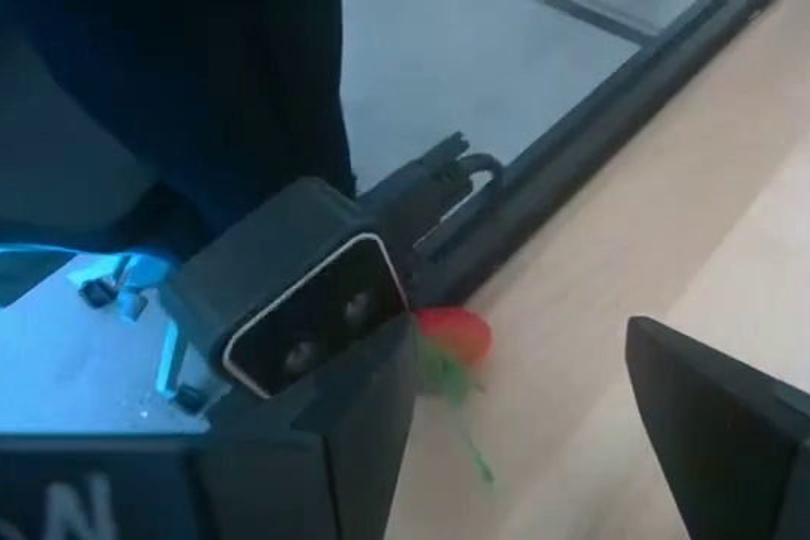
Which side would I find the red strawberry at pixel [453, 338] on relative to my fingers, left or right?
left

